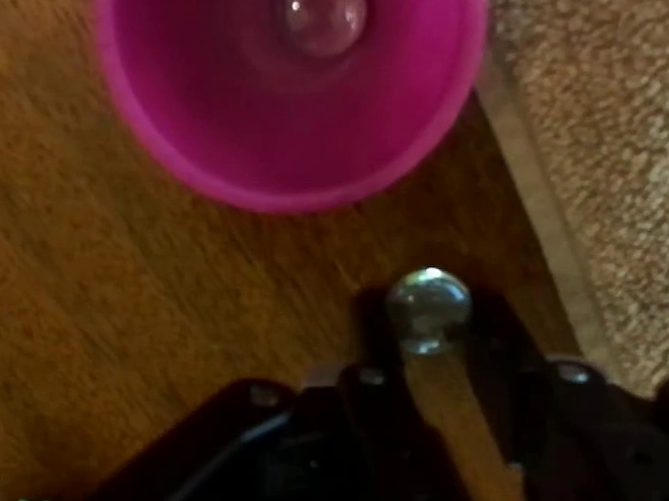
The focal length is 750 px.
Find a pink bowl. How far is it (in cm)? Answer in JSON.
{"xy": [282, 121], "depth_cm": 14.2}
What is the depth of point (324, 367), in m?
0.174
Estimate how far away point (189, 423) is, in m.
0.113
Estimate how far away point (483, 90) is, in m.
0.149
